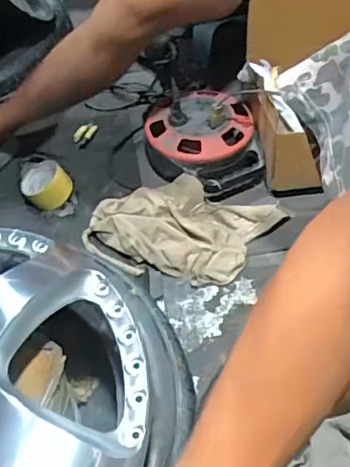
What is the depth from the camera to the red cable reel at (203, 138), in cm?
98.9
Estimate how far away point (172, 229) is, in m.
0.87
